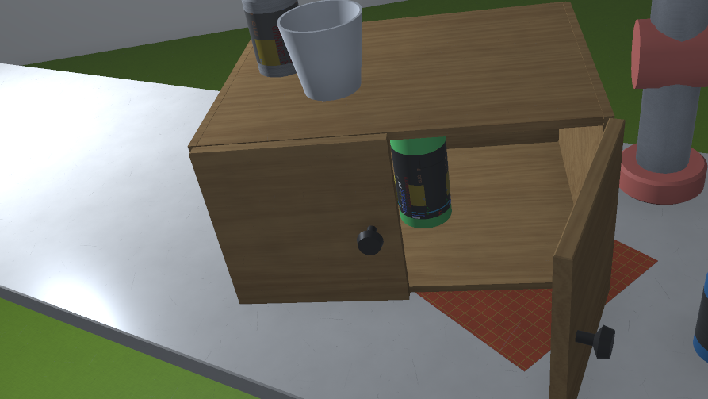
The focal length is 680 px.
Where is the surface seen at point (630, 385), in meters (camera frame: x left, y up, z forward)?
(-0.261, -0.175, 0.639)

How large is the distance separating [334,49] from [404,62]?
0.122 metres

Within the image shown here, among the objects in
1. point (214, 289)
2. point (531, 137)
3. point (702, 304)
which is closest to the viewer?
point (702, 304)

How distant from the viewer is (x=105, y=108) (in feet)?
4.367

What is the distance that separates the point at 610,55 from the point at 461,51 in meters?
2.152

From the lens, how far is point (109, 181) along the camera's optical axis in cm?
109.7

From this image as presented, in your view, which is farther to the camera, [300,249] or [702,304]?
[300,249]

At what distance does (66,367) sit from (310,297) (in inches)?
48.01

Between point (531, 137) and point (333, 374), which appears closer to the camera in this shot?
point (333, 374)

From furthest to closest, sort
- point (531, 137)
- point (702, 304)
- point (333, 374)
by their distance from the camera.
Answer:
point (531, 137), point (333, 374), point (702, 304)

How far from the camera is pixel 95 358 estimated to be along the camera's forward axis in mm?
1752

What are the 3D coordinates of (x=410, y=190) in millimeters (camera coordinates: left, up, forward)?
(-69, 11, 832)

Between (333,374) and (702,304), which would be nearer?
(702,304)

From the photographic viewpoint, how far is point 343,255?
2.434 ft

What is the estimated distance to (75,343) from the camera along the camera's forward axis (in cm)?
180.9

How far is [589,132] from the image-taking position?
0.709 meters

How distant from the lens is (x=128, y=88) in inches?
54.87

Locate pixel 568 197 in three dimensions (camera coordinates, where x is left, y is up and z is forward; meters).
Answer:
(-0.274, 0.003, 0.869)

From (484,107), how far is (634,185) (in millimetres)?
291

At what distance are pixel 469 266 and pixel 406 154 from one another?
151 mm

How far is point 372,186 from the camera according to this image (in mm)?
683

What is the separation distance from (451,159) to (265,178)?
0.372 m

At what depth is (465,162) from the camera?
3.180 feet
